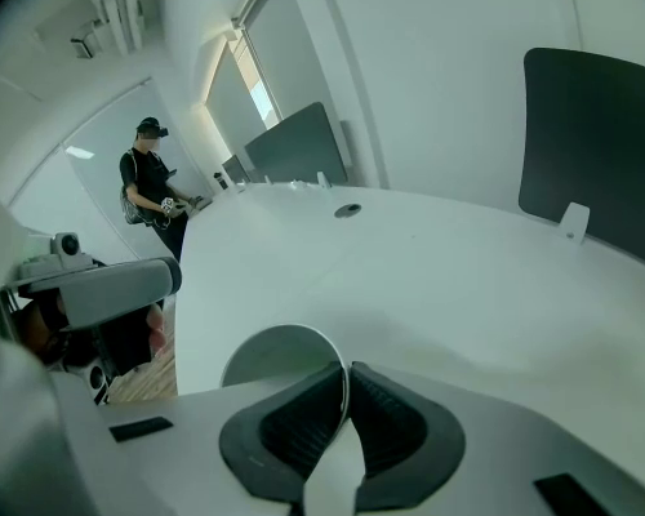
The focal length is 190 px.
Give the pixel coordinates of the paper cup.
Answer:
(276, 359)

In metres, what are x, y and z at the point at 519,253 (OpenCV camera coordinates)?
(0.272, -0.011, 0.196)

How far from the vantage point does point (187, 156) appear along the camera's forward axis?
1998mm

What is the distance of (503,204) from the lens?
323 mm

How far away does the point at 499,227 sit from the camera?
0.244 metres

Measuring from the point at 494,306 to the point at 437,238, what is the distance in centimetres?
14.6

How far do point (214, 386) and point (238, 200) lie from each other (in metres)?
1.124

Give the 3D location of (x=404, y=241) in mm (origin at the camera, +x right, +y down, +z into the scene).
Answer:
(136, -28, 309)

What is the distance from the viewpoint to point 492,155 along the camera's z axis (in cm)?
29.2

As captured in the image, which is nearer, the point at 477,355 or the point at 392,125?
the point at 477,355

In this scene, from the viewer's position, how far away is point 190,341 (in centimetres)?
33.2

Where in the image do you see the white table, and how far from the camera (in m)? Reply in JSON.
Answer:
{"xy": [472, 274], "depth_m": 0.210}

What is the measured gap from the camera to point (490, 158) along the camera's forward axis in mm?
297

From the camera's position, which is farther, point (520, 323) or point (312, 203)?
point (312, 203)

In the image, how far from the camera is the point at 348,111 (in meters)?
0.481

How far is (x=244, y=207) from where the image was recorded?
3.088ft

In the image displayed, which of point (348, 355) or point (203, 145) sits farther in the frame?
point (203, 145)

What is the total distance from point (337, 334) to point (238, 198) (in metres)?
1.253

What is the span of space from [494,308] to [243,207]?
1.030m
